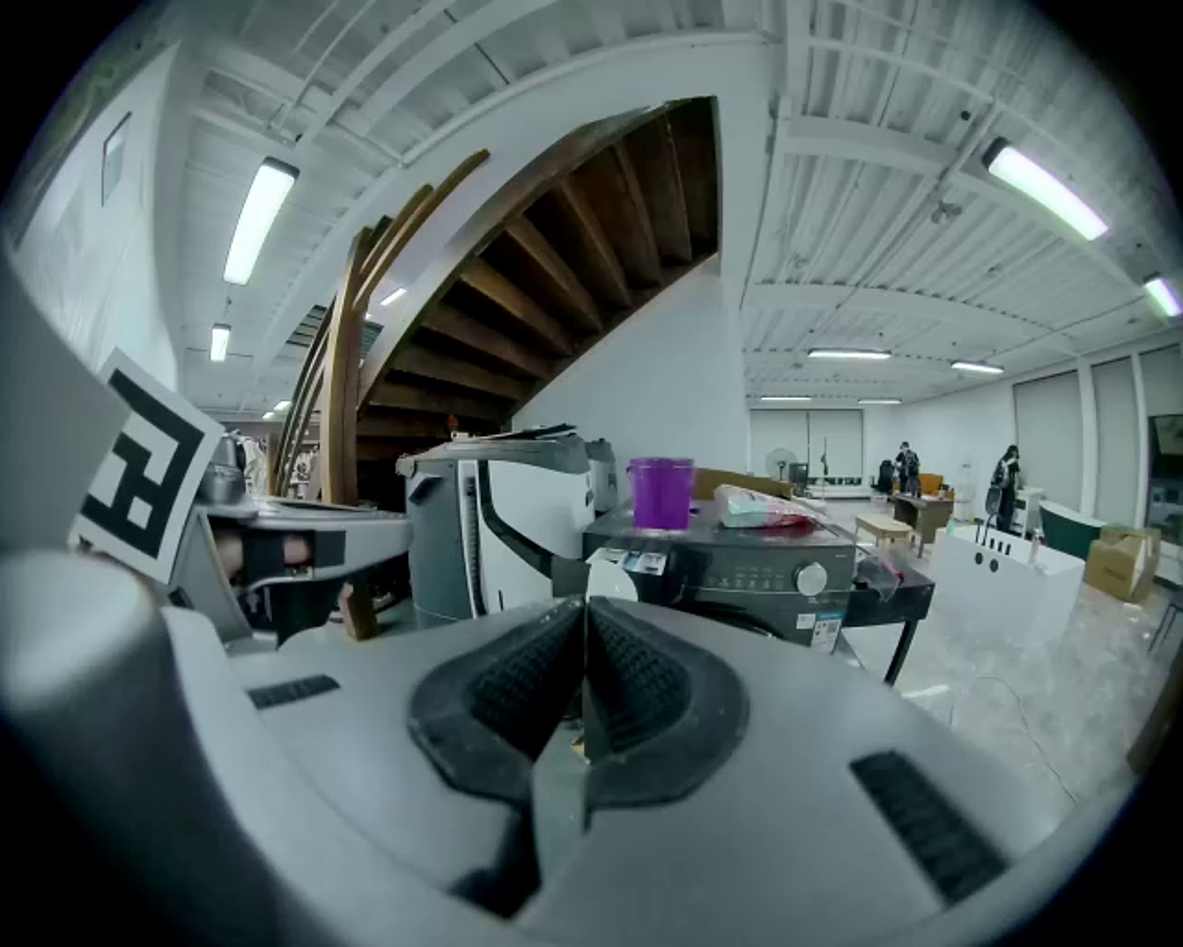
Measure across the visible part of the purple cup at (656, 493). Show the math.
Physical size ≈ 14.2 cm
Endpoints: (633, 493), (692, 493)
Apparent size = 692 − 633 = 59 px
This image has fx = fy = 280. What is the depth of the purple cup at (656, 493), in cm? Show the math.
Depth = focal length × physical size ÷ apparent size = 280 × 14.2 ÷ 59 = 67.4 cm
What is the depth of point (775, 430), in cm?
456.1
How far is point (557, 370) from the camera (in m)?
2.13
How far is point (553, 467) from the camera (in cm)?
87.2
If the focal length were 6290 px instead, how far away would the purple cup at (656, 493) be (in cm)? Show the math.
Depth = focal length × physical size ÷ apparent size = 6290 × 14.2 ÷ 59 = 1513.9 cm
